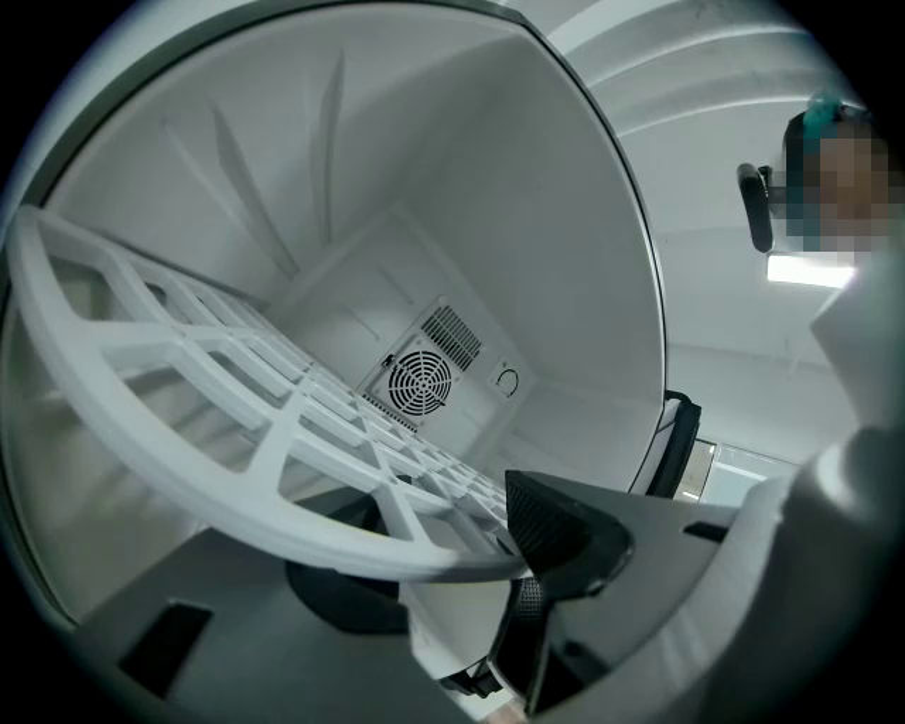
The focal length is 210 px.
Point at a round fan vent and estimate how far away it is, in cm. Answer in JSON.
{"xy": [419, 385], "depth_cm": 24.8}
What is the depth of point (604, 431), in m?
0.23
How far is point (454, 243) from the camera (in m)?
0.21
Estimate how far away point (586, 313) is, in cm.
18.2
